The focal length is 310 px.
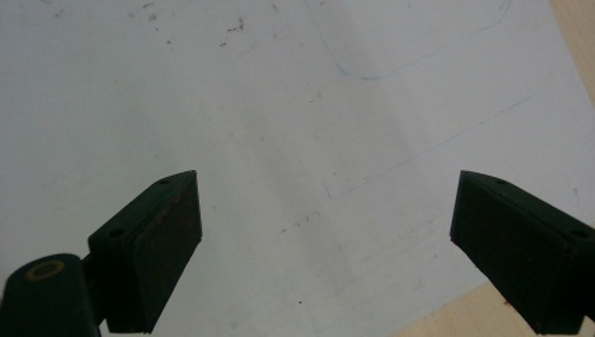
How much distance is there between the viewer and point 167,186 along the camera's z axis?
0.085 meters

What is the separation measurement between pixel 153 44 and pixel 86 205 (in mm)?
133

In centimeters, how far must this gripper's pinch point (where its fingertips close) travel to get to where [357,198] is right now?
14.4

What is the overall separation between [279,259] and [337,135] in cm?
10.9

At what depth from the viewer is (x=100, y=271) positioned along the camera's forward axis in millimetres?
62

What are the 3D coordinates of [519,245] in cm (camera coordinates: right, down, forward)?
(5.3, 1.8, 7.2)

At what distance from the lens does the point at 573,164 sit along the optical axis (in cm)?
27.1

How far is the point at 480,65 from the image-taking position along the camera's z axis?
26.4cm

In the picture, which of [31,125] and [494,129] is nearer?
[31,125]

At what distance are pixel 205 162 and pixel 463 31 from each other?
246mm

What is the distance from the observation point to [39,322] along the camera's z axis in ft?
0.157

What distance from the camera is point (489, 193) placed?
8.1 centimetres

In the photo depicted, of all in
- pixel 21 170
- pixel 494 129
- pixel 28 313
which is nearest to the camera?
pixel 28 313

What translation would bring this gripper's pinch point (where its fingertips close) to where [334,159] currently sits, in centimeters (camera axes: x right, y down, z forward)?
(2.2, -1.4, 13.5)

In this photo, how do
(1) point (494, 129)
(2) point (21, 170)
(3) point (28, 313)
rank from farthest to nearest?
(1) point (494, 129)
(2) point (21, 170)
(3) point (28, 313)

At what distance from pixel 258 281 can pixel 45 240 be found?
16.0 centimetres

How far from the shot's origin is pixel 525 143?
266 mm

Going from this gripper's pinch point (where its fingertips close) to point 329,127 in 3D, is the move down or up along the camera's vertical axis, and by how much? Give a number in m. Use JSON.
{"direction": "up", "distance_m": 0.040}

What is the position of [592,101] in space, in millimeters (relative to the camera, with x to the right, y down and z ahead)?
(269, -60, 276)

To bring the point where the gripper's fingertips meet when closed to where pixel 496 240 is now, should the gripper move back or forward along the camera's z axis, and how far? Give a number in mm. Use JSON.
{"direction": "back", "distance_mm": 33}

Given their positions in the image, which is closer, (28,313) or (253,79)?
(28,313)

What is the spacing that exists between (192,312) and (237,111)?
0.159 m

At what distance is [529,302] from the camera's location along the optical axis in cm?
7.0

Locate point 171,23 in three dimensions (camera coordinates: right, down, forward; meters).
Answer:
(-0.098, -0.113, 0.237)

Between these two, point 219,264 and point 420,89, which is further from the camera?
point 420,89

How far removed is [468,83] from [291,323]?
0.819 ft

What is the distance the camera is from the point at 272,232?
0.241 m
